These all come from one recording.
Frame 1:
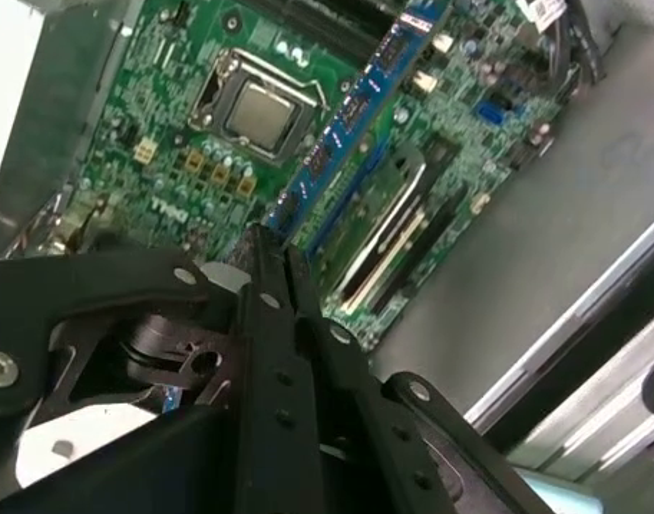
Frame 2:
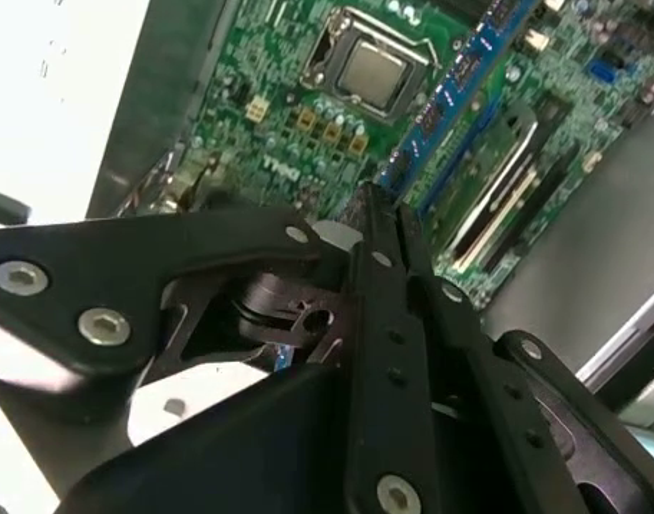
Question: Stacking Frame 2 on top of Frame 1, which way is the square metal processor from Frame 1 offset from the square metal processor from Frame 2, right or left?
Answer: Left

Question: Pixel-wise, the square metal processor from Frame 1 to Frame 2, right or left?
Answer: Right

